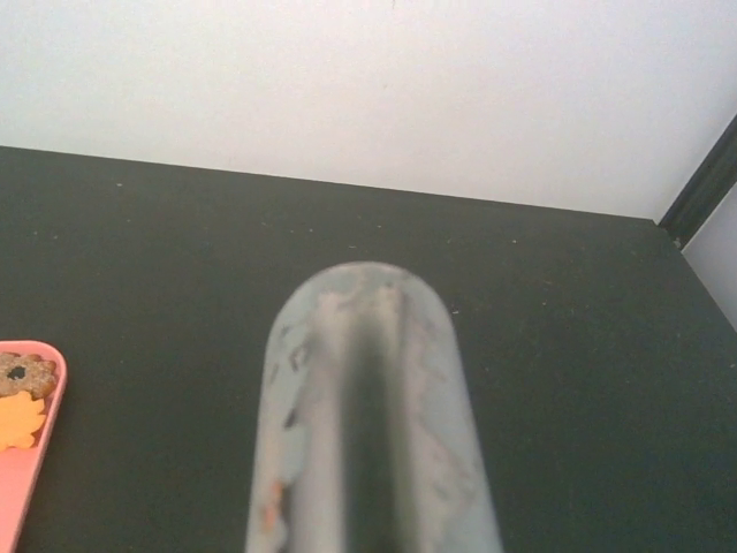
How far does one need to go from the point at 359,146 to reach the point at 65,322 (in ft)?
1.12

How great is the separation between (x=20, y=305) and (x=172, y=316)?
0.387 feet

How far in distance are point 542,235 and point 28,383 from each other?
489mm

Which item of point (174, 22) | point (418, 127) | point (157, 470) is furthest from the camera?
point (418, 127)

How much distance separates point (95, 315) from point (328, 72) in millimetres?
313

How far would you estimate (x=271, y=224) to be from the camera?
49.5cm

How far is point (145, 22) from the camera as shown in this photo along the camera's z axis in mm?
456

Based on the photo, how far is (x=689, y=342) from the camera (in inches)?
18.30

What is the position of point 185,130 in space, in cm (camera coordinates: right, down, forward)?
(-20.0, -15.9, 53.4)

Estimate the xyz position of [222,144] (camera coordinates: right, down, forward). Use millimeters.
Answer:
(-162, -147, 547)

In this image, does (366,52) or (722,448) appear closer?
(722,448)

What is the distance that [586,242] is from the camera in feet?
1.82

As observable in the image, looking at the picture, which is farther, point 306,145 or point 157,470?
point 306,145

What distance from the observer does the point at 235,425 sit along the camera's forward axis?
0.34 metres

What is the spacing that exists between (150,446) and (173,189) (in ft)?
0.94

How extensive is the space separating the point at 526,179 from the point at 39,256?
20.03 inches

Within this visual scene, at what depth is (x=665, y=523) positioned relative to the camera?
336 millimetres

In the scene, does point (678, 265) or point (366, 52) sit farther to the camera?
point (678, 265)

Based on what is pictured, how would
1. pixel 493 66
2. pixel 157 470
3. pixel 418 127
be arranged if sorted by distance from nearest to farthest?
pixel 157 470 < pixel 493 66 < pixel 418 127

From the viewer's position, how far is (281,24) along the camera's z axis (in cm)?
46.1

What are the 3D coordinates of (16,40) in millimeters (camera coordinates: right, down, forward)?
(-342, -229, 464)

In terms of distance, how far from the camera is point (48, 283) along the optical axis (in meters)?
0.40

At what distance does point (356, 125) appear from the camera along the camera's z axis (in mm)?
535
